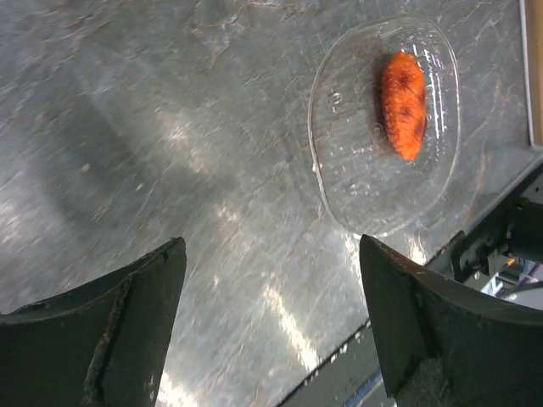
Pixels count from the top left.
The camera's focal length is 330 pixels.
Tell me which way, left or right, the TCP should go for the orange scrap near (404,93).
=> For the orange scrap near (404,93), it's right.
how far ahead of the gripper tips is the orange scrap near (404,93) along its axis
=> That'd be 12.0 centimeters.
